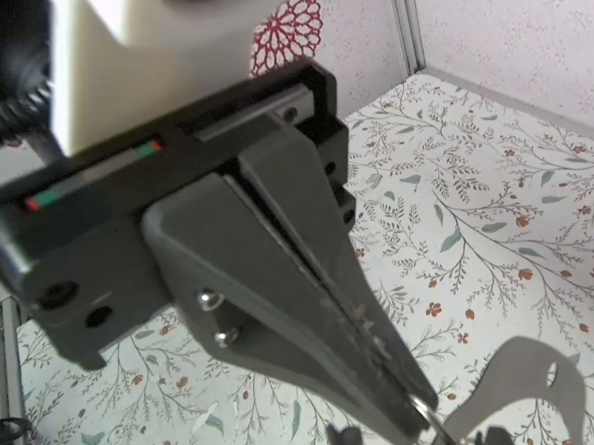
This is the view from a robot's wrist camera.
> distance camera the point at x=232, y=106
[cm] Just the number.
14.4
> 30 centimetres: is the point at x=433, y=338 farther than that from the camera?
yes
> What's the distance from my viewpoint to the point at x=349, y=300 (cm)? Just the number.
11.3
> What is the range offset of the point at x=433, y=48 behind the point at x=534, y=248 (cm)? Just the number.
35.0
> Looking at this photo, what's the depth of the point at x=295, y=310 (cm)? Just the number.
11.2
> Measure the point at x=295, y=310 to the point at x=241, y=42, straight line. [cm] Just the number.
7.0
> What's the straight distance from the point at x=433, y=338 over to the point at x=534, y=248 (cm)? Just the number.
15.0
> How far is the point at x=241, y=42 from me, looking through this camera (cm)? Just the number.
13.0
